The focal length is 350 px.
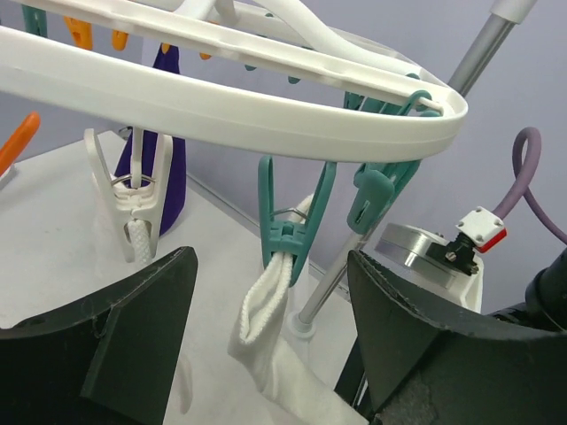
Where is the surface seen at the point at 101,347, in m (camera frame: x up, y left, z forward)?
(-0.028, 0.039, 0.074)

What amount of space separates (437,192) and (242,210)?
0.414m

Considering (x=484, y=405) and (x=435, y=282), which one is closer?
(x=484, y=405)

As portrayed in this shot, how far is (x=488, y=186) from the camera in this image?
0.548 m

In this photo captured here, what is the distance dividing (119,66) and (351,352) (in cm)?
63.0

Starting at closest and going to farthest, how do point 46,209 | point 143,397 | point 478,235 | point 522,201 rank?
1. point 143,397
2. point 478,235
3. point 522,201
4. point 46,209

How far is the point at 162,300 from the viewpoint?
10.9cm

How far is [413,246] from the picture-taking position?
20.4cm

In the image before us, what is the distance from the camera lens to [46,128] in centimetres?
65.8

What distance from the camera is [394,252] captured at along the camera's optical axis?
216mm

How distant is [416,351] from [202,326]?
531 millimetres

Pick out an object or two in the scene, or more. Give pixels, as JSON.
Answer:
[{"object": "teal clip", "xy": [292, 232]}, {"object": "white clip", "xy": [137, 208]}, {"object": "white sock", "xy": [264, 323]}]

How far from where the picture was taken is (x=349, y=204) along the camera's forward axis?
669mm

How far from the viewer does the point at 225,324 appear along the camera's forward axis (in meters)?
0.573

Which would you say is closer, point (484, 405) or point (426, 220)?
point (484, 405)

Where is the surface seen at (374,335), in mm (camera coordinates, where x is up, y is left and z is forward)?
(-36, -28, 104)

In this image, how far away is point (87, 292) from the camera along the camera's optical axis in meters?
0.528

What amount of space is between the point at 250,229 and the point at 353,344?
312 millimetres
